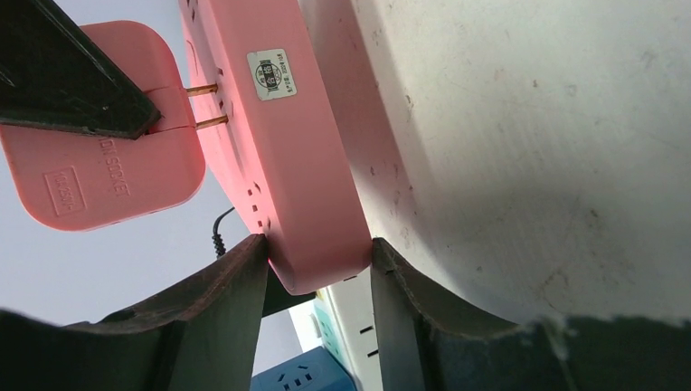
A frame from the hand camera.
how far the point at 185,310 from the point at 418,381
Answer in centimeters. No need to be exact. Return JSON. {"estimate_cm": 5}
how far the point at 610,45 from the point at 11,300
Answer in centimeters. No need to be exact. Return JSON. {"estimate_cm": 71}
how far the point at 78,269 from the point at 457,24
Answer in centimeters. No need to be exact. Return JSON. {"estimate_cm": 64}
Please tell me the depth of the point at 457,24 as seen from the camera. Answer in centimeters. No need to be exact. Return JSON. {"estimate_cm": 10}
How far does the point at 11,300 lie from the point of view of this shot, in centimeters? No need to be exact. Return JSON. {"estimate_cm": 52}
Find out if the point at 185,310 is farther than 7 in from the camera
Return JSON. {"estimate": false}
